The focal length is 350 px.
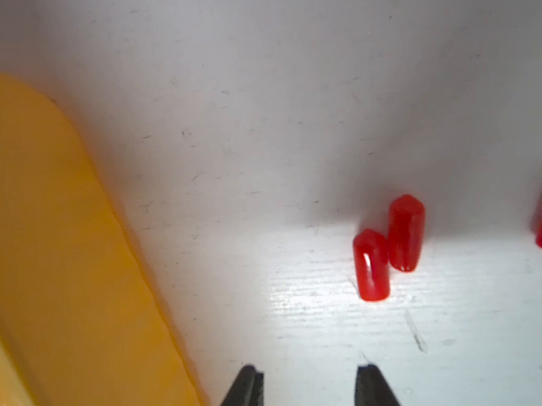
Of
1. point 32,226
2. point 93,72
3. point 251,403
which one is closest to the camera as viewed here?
point 251,403

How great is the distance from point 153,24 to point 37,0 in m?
0.048

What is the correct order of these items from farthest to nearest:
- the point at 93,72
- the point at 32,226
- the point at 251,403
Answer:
the point at 93,72, the point at 32,226, the point at 251,403

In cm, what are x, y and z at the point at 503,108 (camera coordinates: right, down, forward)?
(7.4, -2.8, 10.2)

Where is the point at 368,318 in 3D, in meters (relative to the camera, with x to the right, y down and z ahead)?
(0.039, 0.042, 0.136)

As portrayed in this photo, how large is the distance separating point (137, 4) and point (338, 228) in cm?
10.4

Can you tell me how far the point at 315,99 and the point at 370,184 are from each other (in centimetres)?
3.4

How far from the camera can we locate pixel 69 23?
13.5cm

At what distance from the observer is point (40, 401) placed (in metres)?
0.098

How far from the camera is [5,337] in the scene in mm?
95

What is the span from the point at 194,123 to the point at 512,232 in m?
0.118

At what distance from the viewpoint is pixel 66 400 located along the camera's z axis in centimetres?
10.4

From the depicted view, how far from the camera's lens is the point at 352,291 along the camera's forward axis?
0.134 meters

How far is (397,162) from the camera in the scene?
0.116m

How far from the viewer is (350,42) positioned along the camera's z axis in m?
0.110

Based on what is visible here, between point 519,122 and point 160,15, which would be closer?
point 519,122

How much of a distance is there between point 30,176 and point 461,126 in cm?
14.0

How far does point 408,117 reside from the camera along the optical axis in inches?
4.37

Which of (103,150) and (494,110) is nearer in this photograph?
(494,110)

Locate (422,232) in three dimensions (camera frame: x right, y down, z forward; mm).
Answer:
(51, 9, 114)

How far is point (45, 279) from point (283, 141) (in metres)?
0.084

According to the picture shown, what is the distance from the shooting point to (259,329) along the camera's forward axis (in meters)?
0.151
